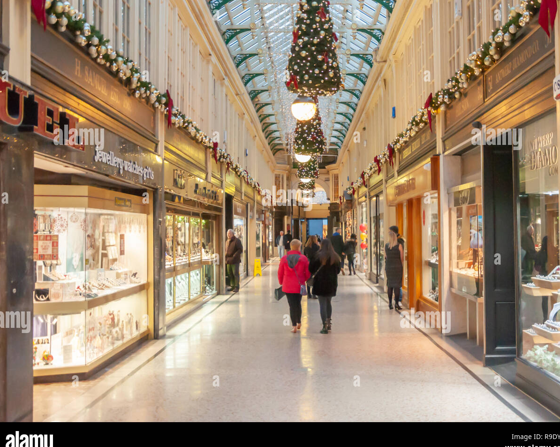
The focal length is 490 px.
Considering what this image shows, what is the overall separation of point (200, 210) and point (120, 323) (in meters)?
4.54

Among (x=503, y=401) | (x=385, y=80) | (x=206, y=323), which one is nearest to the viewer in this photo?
(x=503, y=401)

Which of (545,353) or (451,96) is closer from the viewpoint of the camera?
(545,353)

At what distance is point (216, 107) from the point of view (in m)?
12.5

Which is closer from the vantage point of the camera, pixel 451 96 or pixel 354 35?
pixel 451 96

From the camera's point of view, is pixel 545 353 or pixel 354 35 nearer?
pixel 545 353

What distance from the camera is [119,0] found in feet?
19.6

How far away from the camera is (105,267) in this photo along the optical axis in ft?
19.3

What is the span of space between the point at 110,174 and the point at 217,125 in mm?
7445

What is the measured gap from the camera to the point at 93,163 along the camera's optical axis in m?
4.89

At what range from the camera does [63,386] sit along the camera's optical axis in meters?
4.89

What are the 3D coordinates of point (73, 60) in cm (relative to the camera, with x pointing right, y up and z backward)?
(-189, 149, -452)

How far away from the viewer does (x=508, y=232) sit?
5.47 metres

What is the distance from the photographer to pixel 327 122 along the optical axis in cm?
2431

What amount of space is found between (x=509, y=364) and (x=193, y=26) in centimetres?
800

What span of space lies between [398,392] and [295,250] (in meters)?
3.52

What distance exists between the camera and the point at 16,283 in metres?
3.54

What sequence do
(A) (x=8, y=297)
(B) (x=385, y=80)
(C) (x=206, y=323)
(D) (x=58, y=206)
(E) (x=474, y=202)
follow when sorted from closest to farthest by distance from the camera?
(A) (x=8, y=297) < (D) (x=58, y=206) < (E) (x=474, y=202) < (C) (x=206, y=323) < (B) (x=385, y=80)

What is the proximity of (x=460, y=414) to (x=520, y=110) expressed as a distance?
9.13ft

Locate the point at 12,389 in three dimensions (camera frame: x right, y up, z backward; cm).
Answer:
(-187, -116, -348)

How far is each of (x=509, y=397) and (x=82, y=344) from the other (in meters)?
4.20
